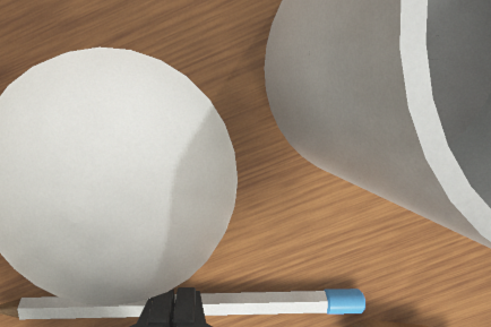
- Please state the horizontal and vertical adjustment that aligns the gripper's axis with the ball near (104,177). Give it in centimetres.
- 0.9 cm to the left and 5.7 cm up
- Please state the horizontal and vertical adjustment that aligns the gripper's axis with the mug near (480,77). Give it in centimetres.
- 10.2 cm to the right and 8.2 cm up
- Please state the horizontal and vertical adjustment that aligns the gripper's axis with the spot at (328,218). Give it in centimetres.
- 5.8 cm to the right and 3.1 cm up
